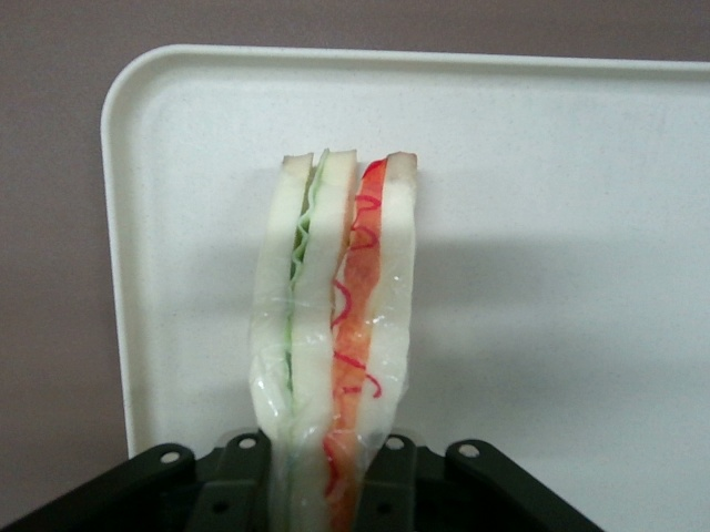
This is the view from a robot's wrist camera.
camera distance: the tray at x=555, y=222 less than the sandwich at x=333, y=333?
Nope.
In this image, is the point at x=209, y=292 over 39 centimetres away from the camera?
Nope.
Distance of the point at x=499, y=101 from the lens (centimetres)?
Approx. 18 centimetres.
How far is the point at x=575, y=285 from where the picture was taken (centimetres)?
Approx. 20 centimetres.
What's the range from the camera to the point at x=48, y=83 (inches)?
Approx. 7 inches.
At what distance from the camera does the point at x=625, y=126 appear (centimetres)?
Approx. 19 centimetres.
